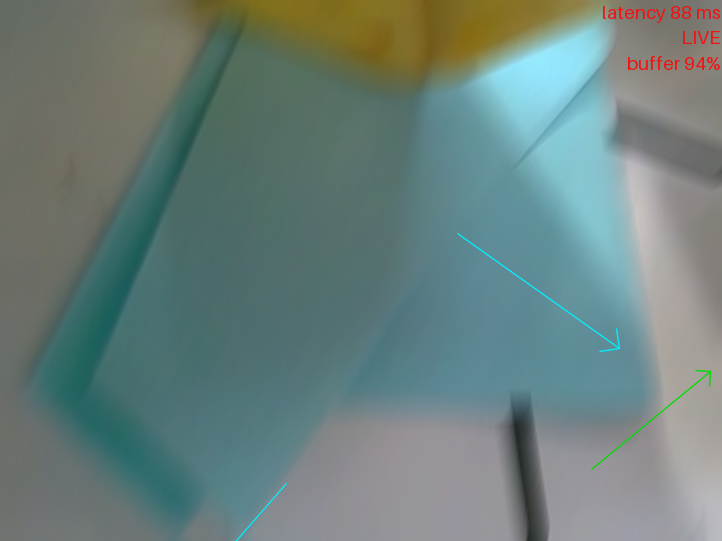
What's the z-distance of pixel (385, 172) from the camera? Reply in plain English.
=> The camera's distance to pixel (385, 172) comes out to 87 mm.
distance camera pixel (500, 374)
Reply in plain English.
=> The camera sees pixel (500, 374) at a depth of 89 mm.
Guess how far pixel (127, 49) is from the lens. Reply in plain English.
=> The distance from the camera to pixel (127, 49) is 71 mm.
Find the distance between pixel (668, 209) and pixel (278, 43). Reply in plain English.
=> The 3D distance between pixel (668, 209) and pixel (278, 43) comes to 80 mm.
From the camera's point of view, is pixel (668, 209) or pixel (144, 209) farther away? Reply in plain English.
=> In terms of distance to the camera, between pixel (144, 209) and pixel (668, 209) the larger belongs to pixel (668, 209).
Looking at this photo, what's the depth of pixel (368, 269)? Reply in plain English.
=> Relative to the camera, pixel (368, 269) sits at a depth of 81 mm.
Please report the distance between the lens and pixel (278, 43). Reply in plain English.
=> Pixel (278, 43) appears at a camera distance of 82 mm.
